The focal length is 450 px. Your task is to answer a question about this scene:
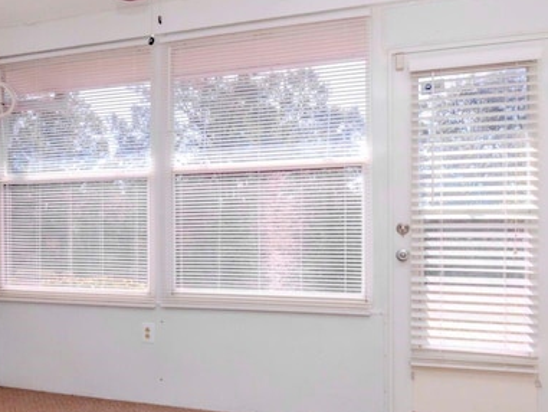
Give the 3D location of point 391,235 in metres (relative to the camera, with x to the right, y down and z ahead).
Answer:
(0.61, 0.16, 2.38)

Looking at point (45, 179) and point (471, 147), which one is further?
point (45, 179)

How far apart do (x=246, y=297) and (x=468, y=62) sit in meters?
1.67

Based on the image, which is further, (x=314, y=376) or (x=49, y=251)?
(x=49, y=251)

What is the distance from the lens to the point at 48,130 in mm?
2958

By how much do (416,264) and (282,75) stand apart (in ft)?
4.12

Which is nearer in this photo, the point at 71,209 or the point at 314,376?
the point at 314,376

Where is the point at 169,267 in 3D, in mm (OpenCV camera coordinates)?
(-636, 372, 2694)

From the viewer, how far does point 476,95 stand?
234 centimetres

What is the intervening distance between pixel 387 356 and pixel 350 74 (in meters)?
1.51

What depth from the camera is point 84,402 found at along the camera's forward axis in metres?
2.66

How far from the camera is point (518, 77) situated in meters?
2.31

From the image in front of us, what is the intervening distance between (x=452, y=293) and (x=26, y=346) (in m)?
2.66

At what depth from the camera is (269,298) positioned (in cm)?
253

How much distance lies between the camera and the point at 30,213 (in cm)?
296

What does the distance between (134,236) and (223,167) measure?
0.72 metres

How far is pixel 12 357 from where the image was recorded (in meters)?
2.93

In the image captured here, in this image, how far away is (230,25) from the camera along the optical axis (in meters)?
2.66

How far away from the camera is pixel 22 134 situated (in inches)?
118

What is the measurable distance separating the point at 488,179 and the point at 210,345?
68.4 inches

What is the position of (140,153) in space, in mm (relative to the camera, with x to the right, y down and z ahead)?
(-825, -318, 2782)
